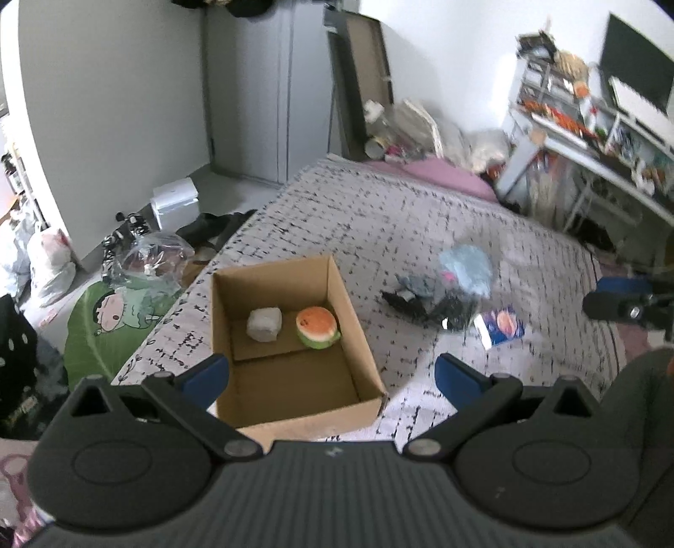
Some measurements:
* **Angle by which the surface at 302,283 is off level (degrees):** 84
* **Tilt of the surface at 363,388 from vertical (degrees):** 2
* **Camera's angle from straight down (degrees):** 45
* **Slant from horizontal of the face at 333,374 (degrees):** 2
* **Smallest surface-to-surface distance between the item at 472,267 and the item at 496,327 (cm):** 3
